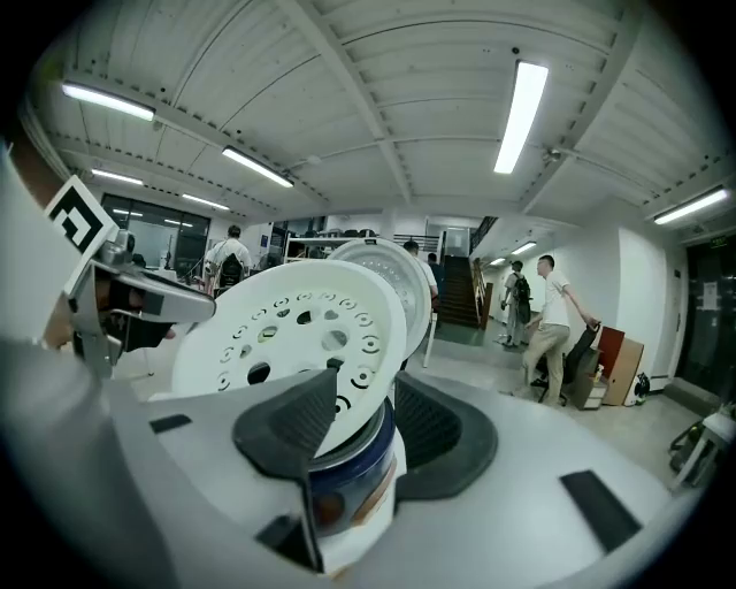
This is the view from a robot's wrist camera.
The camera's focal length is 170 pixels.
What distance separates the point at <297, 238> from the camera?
approximately 349.5 centimeters
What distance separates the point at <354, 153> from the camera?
approximately 204.7 centimeters
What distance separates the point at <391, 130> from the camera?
approximately 156.0 centimeters
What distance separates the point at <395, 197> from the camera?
approximately 306.8 centimeters
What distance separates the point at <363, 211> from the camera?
approximately 345.3 centimeters
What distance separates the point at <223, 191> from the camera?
approximately 308.6 centimeters
